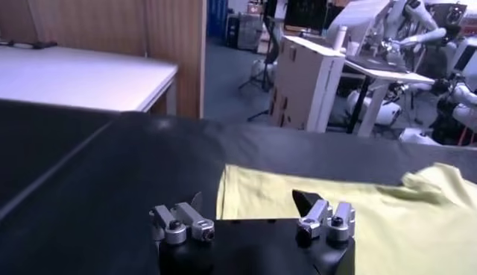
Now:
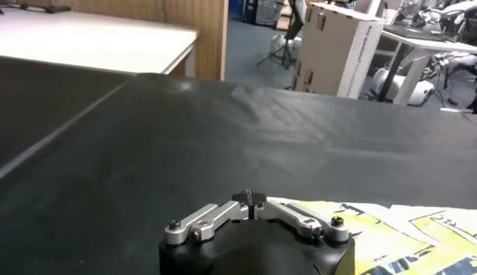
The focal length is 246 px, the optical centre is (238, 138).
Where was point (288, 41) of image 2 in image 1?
[267, 66]
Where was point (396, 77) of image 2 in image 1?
[366, 99]
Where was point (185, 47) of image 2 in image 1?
[166, 82]
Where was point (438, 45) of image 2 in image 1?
[394, 76]
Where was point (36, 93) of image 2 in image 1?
[30, 134]
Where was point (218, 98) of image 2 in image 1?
[193, 135]
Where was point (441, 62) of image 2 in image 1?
[402, 87]
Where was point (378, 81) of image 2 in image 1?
[351, 103]
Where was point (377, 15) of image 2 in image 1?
[343, 46]
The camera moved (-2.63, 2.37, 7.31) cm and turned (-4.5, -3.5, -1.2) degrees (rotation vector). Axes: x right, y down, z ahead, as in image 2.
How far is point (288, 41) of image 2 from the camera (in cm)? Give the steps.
Same point in image 1: (267, 66)
Lens distortion: small
With the camera's turn undone = (267, 66) rotated by (4.5, 3.5, 1.2) degrees = (285, 44)
Shift in x = 285 - 288 = -3 px, too small to triangulate
Depth ≈ 342.5 cm
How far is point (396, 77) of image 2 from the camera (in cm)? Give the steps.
Same point in image 1: (366, 99)
Lens distortion: small
With the camera's turn undone = (366, 99) rotated by (4.5, 3.5, 1.2) degrees = (389, 80)
Shift in x = 389 - 396 = -7 px, too small to triangulate
Depth ≈ 253.1 cm
